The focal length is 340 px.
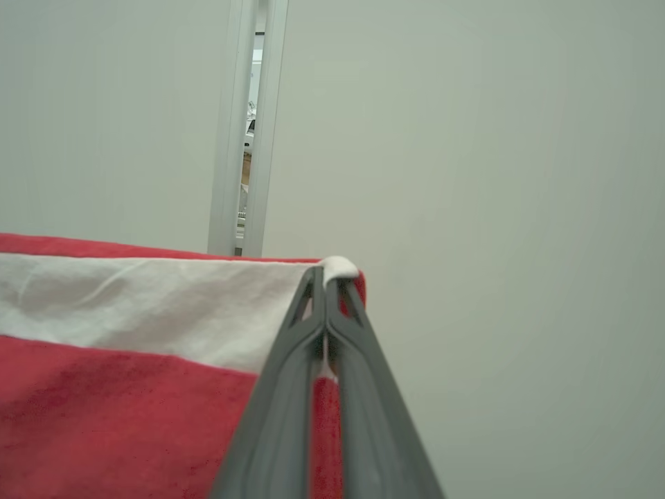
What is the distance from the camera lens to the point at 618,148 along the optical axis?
0.448m

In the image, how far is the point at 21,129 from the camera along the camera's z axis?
0.541 metres

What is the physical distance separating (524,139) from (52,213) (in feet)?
2.370

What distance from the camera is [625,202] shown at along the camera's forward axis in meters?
0.449

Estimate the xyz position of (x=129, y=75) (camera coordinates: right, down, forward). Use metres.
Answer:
(-0.320, -0.275, 0.518)

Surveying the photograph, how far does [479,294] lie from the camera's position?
0.467m

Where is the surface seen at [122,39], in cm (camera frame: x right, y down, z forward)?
(-33.3, -33.6, 51.8)

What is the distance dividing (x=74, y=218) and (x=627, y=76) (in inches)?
32.37

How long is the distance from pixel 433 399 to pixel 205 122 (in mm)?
514

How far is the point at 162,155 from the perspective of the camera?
0.515 metres

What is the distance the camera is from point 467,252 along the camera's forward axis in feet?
1.538

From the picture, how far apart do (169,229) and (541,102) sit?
550 mm

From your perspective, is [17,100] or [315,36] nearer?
[315,36]

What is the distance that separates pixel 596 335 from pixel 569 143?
249 mm

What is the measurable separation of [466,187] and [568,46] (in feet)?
0.733

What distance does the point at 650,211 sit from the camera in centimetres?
44.6

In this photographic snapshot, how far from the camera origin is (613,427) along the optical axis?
0.450 meters

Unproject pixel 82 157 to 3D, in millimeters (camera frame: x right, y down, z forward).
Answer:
(-407, -150, 530)

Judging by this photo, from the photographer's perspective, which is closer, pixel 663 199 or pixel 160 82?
pixel 663 199

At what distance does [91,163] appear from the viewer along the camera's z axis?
52.8 centimetres

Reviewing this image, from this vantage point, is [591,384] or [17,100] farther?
[17,100]
